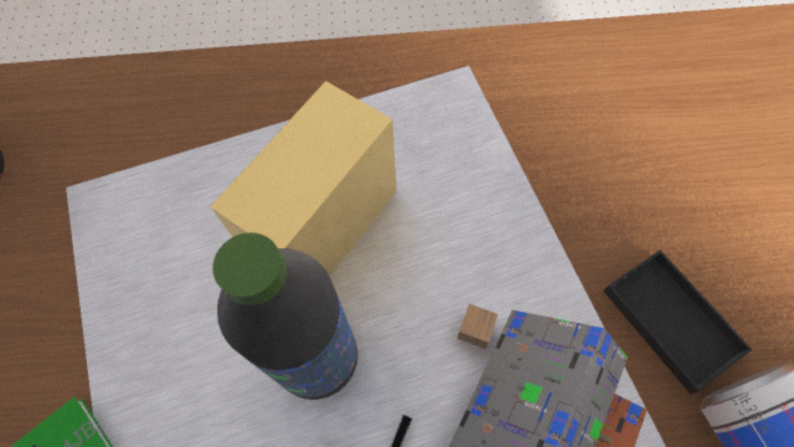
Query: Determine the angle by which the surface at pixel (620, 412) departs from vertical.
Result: 90 deg
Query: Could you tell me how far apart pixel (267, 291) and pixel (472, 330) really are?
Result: 7.9 in
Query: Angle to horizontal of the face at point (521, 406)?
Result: 41 deg
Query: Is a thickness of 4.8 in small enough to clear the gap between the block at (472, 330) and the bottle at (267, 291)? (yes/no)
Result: No
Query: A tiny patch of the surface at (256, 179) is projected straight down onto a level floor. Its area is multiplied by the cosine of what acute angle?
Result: 0 deg
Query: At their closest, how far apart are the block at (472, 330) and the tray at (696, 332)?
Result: 3.5 in
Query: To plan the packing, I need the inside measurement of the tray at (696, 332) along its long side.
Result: 3.5 in
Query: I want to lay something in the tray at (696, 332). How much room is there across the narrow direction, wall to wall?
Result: 1.9 in
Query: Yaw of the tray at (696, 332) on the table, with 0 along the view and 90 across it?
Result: 30 deg
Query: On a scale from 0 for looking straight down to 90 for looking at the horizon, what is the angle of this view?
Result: 25 deg
